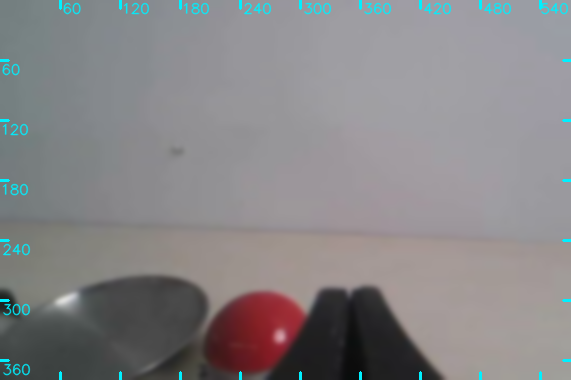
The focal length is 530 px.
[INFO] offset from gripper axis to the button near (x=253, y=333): Left by 0.072 m, down by 0.199 m
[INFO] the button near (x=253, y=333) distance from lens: 0.441 m
